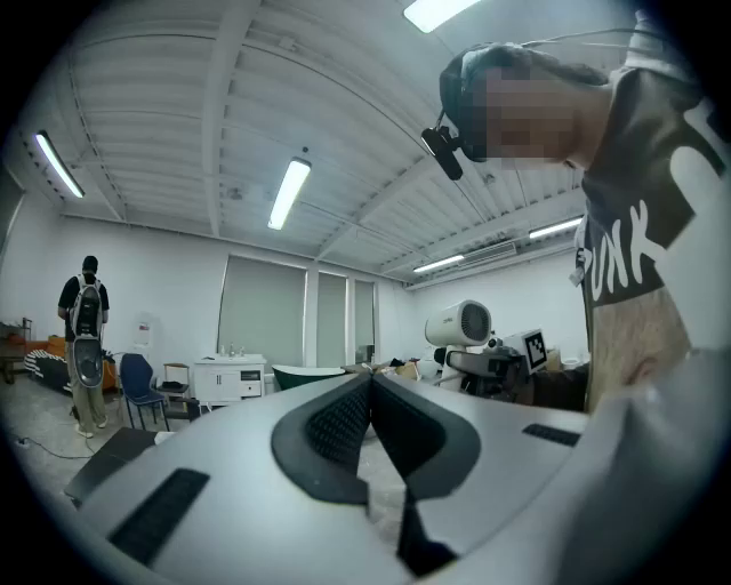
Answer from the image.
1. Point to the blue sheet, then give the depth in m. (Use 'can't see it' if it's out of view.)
can't see it
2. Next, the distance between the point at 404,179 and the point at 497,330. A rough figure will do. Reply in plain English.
The vector from the point at 404,179 to the point at 497,330 has a length of 3.9 meters.
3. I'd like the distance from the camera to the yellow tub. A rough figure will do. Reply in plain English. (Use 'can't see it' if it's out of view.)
can't see it
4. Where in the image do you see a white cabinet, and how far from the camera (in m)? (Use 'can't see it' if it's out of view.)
230,378, 1.9 meters
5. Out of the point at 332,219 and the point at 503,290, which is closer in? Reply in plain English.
Between the point at 332,219 and the point at 503,290, the lens is nearest to the point at 332,219.
